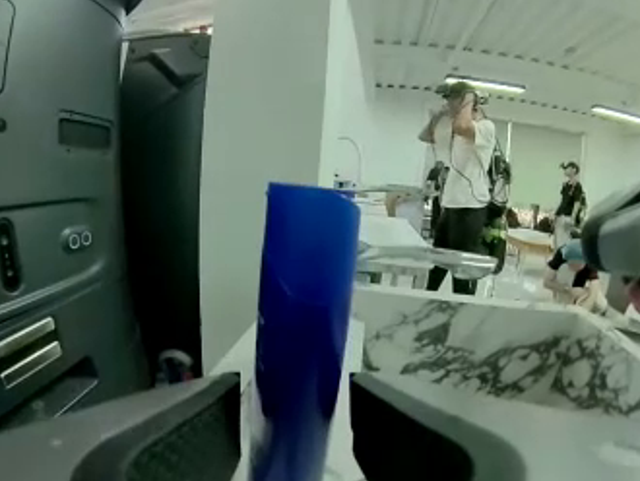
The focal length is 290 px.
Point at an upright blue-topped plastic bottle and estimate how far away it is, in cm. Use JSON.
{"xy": [307, 320], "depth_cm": 9.4}
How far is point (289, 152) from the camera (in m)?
0.512
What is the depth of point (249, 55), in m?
0.503
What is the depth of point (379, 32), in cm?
323.5
